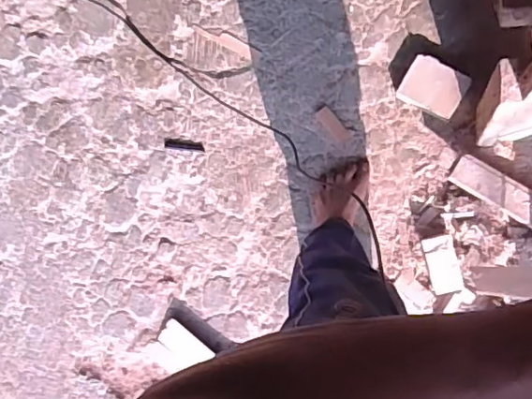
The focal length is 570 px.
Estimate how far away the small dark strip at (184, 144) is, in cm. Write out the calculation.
Edges: (164, 142), (203, 146)
Physical size ≈ 9.1 cm
Size in pixels = √((203 − 164)² + (146 − 142)²) = 39 px
Distance = focal length × physical size / size in pixels = 570 × 9.1 / 39 = 133.0 cm
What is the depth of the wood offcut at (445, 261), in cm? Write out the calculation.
Edges: (436, 236), (449, 293)
Physical size ≈ 11.6 cm
Size in pixels = √((449 − 436)² + (293 − 236)²) = 58 px
Distance = focal length × physical size / size in pixels = 570 × 11.6 / 58 = 114.0 cm
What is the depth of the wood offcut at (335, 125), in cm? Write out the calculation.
Edges: (318, 109), (346, 140)
Physical size ≈ 9.1 cm
Size in pixels = √((346 − 318)² + (140 − 109)²) = 42 px
Distance = focal length × physical size / size in pixels = 570 × 9.1 / 42 = 123.5 cm
